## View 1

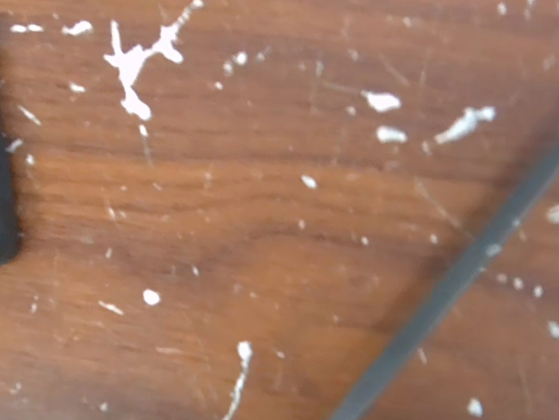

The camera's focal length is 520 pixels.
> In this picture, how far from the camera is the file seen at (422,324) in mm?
119
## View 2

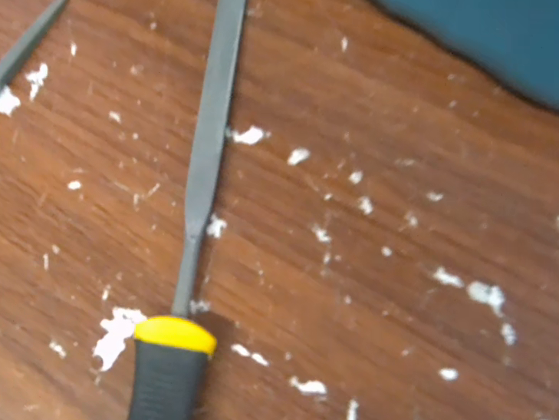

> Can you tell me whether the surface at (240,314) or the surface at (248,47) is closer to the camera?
surface at (240,314)
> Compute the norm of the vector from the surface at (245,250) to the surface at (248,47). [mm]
55
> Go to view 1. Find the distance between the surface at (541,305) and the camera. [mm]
124
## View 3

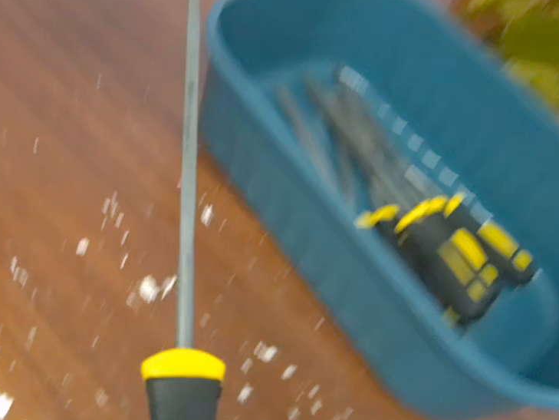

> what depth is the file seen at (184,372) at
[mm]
102
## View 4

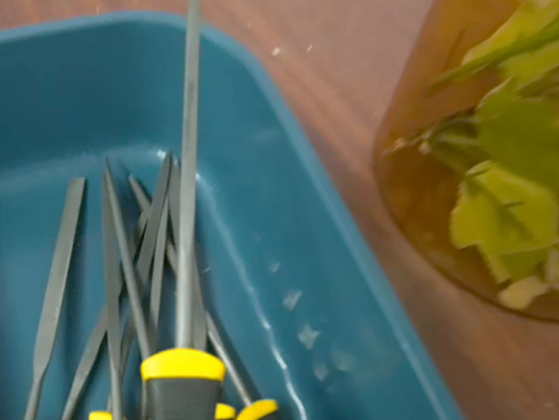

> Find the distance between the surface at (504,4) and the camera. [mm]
198
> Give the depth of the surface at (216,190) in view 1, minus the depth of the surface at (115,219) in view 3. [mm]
-158
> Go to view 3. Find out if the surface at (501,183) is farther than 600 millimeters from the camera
No
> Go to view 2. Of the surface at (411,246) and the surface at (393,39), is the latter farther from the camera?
Yes
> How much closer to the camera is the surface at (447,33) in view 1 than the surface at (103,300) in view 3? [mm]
104
